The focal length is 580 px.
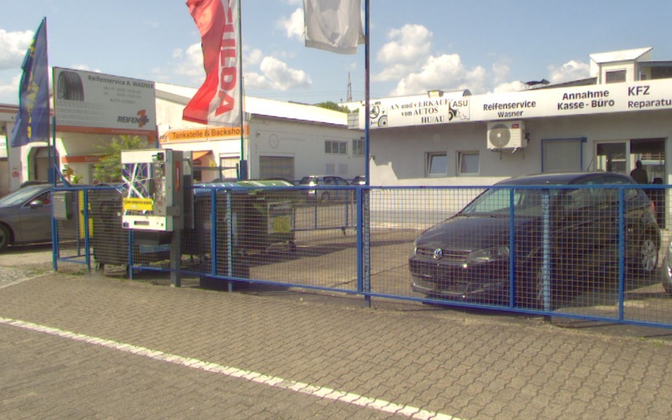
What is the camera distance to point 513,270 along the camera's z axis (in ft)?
17.4

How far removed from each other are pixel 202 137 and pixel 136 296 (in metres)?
26.0

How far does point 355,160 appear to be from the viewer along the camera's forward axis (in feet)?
125

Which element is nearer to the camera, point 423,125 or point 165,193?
point 165,193

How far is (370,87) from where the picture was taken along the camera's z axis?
626cm

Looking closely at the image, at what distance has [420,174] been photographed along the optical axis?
16.4 meters

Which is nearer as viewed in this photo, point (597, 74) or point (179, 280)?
point (179, 280)

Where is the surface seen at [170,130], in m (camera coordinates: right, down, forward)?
(-9.23, -4.33, 33.87)

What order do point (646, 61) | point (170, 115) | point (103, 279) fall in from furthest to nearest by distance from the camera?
point (646, 61)
point (170, 115)
point (103, 279)

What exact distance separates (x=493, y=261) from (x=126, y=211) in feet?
16.7

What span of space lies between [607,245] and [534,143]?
1018 centimetres

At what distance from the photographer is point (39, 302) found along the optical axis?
741cm

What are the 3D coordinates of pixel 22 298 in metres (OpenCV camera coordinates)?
(-3.90, 1.06, 7.75)

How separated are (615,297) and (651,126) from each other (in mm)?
7946

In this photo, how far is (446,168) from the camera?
17523mm

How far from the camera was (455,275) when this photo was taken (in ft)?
18.6

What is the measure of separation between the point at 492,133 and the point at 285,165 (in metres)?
19.4

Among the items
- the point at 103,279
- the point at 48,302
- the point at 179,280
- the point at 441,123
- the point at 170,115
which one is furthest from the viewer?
the point at 170,115

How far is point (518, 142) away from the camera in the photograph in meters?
14.1

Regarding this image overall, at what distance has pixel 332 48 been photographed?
5829 millimetres

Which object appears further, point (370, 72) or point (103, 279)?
point (103, 279)

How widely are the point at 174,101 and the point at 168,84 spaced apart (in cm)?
979

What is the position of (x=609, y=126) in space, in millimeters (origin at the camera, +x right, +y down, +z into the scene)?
(6497, -1921, 13324)
